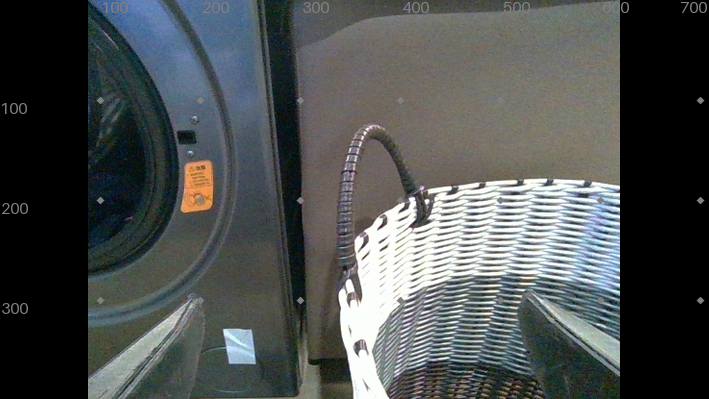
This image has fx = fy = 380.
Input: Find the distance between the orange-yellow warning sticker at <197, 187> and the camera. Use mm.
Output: 427 mm
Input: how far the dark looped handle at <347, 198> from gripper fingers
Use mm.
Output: 148 mm
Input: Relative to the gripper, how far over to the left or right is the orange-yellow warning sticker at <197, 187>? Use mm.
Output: 146 mm left
